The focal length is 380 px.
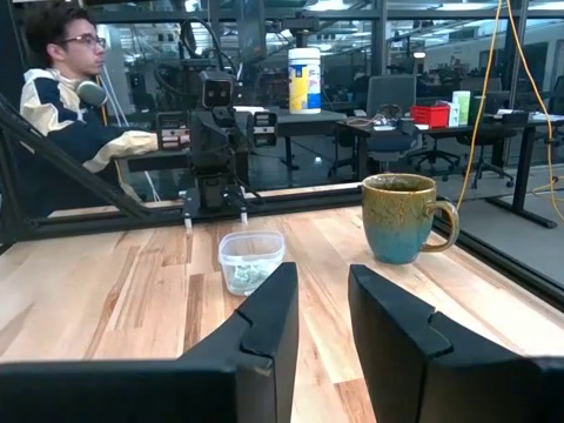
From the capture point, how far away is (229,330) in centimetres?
6.8

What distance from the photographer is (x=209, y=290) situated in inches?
19.39

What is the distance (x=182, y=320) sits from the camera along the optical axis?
1.427 ft

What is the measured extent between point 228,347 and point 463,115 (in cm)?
281.8

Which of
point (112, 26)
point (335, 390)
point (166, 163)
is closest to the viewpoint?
point (335, 390)

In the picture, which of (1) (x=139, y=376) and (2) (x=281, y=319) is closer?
(1) (x=139, y=376)

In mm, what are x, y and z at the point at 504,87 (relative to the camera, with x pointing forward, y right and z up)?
(3578, 2124, 1184)

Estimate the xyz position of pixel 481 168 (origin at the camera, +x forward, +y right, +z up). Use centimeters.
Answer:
(365.7, 193.5, 41.7)

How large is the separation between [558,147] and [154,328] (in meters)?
4.947

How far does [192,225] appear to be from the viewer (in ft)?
2.418

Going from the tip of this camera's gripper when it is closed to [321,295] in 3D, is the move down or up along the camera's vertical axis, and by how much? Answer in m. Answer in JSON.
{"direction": "down", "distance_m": 0.084}

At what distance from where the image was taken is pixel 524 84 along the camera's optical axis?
365.7 cm

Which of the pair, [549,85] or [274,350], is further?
[549,85]

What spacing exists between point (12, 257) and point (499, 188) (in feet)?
12.573

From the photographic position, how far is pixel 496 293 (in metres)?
0.452

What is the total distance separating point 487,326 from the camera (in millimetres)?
395

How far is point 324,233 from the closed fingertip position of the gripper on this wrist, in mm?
560

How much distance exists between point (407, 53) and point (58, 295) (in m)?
3.859

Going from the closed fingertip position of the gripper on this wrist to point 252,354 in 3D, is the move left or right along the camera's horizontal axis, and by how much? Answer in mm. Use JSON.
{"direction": "left", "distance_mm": 18}

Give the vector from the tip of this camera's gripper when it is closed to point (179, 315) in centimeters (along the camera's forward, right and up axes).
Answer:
(33.4, -13.2, -10.1)

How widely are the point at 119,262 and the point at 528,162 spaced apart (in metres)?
3.152

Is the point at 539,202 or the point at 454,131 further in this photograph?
the point at 539,202

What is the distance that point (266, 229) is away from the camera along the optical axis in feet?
2.265

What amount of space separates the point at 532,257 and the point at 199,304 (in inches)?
97.25

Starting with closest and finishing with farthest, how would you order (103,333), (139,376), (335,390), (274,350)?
(139,376), (274,350), (335,390), (103,333)

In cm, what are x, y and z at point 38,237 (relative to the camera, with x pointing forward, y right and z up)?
(70.3, -44.5, -4.8)

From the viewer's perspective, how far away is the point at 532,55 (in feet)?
12.551
